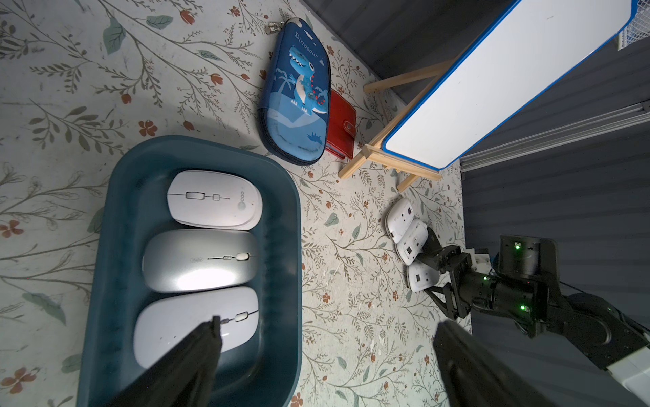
> Along the camera axes (x right, y down, z forward), how far is the white mouse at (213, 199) from the camera in each direction? Give signed values in m.
(-0.115, -0.003, 0.236)
